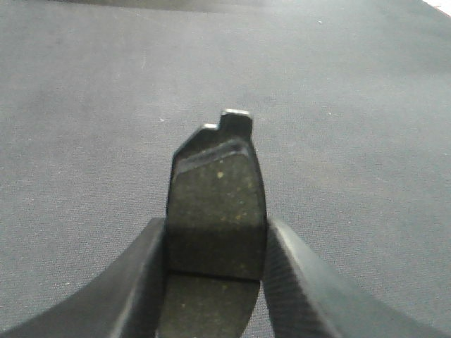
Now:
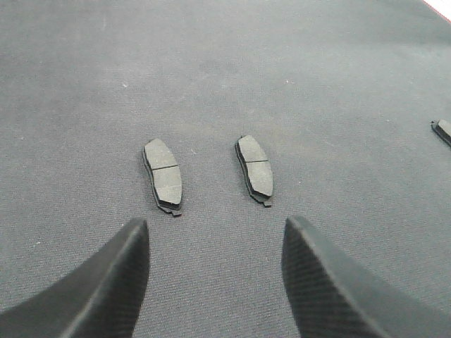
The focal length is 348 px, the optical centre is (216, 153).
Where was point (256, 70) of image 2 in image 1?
[295, 103]
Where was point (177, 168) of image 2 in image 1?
hidden
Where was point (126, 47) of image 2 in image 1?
[164, 83]
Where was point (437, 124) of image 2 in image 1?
out of view
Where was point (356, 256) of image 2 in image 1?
[421, 311]
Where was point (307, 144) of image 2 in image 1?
[355, 180]
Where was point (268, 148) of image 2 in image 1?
[311, 183]
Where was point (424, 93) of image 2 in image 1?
out of view
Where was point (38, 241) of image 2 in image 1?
[67, 282]
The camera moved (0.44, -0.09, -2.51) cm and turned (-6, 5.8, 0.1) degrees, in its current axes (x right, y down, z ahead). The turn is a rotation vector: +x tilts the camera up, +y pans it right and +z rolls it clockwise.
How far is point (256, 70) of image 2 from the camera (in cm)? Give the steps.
Match in image 1: (295, 103)
Lens distortion: small
Corrected for the turn = (295, 103) rotated by (6, -5.8, -0.1) degrees = (260, 66)
Shift in x = 260 - 256 = 4 px, too small to triangulate
Estimated depth ~ 61.8 cm
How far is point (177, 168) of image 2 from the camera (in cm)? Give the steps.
Match in image 1: hidden, so can't triangulate
Estimated depth ~ 42.1 cm
